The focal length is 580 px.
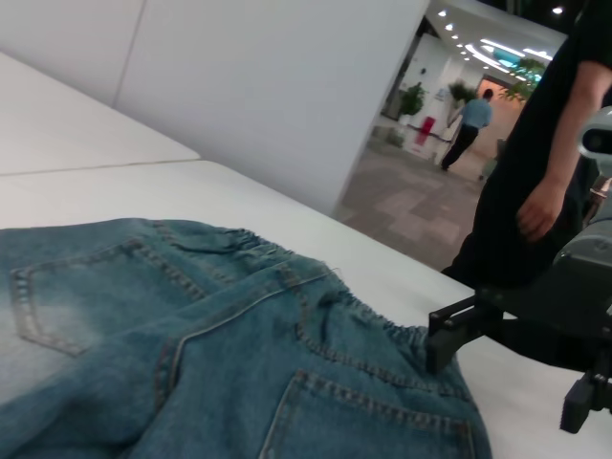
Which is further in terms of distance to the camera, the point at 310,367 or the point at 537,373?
the point at 537,373

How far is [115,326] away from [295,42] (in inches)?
22.68

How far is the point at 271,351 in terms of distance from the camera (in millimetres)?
361

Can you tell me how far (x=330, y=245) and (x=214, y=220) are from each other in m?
0.146

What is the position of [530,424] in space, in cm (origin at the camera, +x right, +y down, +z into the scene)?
(18.5, 15.4, 47.3)

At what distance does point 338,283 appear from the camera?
0.479 meters

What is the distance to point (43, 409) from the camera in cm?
22.0

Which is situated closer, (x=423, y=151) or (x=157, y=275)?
(x=157, y=275)

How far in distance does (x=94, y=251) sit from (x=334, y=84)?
493 millimetres

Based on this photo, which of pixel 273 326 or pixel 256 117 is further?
pixel 256 117

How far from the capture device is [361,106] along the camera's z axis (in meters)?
0.804

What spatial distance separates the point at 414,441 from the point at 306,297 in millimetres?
124

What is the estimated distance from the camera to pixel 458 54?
15.282 ft

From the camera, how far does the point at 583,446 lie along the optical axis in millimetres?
477

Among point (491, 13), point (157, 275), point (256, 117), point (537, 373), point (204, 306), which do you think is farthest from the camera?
point (491, 13)

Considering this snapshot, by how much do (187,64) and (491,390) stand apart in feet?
2.043

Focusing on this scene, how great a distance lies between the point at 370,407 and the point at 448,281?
39.3 centimetres

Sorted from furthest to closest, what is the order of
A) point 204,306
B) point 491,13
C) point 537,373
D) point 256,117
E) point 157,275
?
point 491,13 → point 256,117 → point 537,373 → point 157,275 → point 204,306

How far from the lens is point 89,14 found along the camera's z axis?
894 mm

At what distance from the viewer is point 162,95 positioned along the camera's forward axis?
88.7 centimetres

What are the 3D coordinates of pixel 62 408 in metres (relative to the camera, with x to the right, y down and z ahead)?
(-0.091, 0.068, 0.227)

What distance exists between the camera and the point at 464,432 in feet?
1.172

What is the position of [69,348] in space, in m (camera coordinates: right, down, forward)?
(-0.122, 0.061, 0.310)
